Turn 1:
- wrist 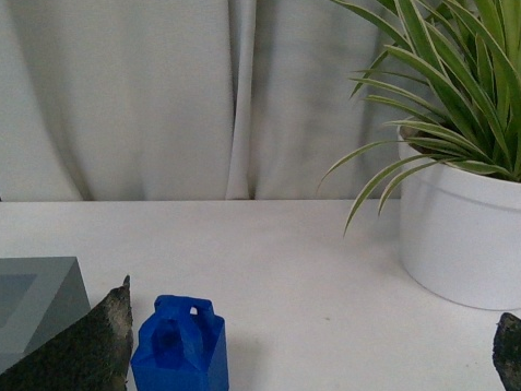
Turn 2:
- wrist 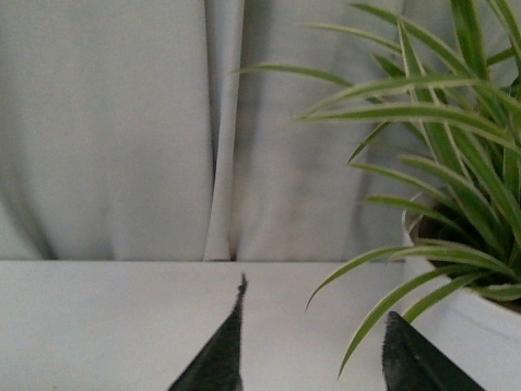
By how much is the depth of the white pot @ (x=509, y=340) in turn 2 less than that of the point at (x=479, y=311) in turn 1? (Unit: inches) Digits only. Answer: 4.6
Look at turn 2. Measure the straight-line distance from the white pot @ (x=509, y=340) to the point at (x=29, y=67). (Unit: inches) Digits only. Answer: 17.0
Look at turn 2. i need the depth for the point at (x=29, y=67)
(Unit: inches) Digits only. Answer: 15.3
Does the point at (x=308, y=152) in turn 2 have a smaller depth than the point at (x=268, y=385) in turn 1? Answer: no
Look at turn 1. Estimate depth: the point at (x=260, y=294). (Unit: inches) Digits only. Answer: 15.9
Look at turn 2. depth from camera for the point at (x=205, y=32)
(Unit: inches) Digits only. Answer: 14.2
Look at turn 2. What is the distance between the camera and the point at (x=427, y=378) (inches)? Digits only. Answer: 2.9
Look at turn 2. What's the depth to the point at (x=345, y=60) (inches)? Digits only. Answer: 15.1
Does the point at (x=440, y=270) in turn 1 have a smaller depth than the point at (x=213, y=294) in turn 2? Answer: yes
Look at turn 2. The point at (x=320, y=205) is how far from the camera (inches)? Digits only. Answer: 18.7
